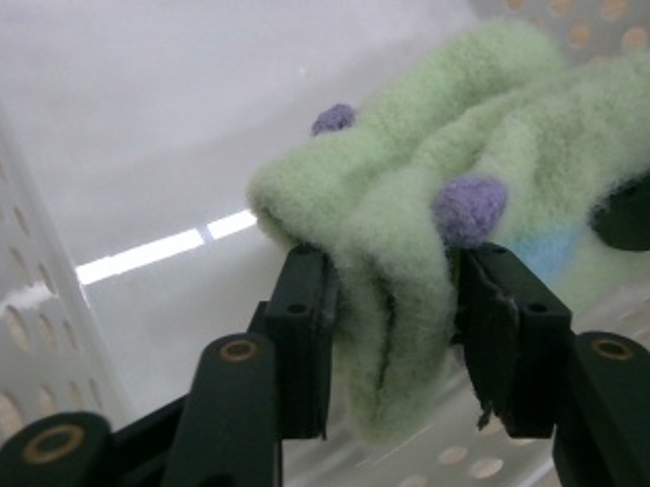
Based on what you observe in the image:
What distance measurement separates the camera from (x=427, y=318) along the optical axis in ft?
0.283

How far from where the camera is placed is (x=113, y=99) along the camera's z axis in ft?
0.501

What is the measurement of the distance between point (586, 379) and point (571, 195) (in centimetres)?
5.1

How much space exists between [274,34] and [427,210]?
12.3cm

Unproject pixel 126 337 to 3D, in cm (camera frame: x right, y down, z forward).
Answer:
(-5.7, 2.7, 13.6)

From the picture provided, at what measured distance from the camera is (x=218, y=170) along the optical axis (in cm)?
15.6

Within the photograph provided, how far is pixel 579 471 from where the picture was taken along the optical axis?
57 mm

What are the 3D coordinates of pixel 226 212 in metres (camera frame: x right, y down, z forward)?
(-0.032, -0.010, 0.153)

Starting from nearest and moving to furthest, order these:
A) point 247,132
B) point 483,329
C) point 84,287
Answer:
point 483,329 < point 84,287 < point 247,132

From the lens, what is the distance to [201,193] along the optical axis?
0.153 metres

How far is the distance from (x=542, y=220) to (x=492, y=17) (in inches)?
5.82

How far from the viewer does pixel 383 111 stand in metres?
0.105

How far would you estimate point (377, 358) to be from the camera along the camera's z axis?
0.312ft

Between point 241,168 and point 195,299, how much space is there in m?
0.047

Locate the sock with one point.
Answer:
(502, 126)

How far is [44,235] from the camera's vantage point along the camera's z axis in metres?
0.135

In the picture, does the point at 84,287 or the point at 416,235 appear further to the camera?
the point at 84,287

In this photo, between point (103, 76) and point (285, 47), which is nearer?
point (103, 76)
